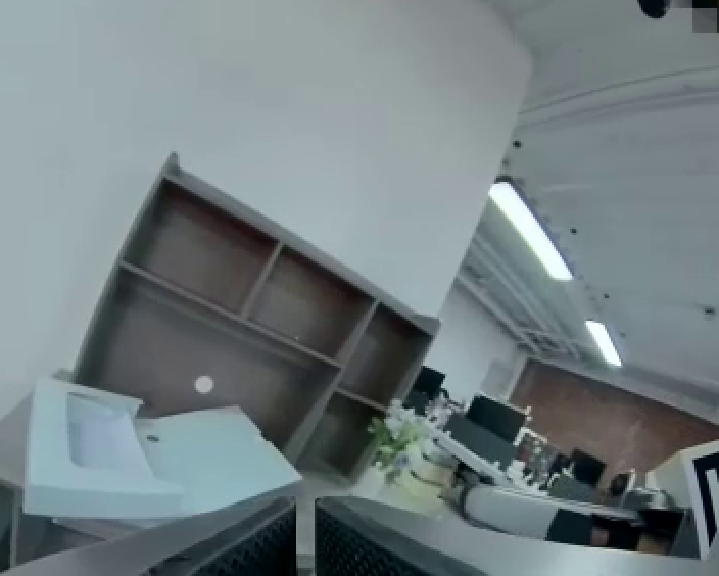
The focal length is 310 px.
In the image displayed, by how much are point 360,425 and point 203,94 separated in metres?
1.12

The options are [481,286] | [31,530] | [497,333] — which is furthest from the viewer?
[497,333]

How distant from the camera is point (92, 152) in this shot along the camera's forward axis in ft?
1.95

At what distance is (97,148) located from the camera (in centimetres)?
60.0

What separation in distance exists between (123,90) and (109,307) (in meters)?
0.58

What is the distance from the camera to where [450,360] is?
4464 millimetres

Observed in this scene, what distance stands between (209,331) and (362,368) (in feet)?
1.68

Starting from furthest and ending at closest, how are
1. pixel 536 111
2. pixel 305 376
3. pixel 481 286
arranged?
pixel 481 286 → pixel 536 111 → pixel 305 376

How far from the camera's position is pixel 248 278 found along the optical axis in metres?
0.81

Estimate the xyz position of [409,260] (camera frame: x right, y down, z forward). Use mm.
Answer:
(171, -95, 1086)

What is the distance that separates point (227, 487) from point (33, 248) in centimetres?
77.0

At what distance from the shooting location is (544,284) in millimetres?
3591

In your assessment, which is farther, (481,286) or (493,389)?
(493,389)

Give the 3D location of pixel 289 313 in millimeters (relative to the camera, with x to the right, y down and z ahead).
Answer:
(-202, 71, 874)

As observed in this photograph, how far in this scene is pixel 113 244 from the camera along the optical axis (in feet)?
2.08

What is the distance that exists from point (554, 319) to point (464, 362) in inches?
56.20

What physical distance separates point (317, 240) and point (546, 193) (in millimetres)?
2242

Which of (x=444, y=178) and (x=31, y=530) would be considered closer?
(x=31, y=530)

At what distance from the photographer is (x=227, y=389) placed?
791 millimetres

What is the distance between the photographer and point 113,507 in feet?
0.95

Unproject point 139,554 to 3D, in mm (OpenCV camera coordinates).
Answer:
(-51, 63, 44)

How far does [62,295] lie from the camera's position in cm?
56.7

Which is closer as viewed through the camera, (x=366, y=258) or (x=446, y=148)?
(x=366, y=258)
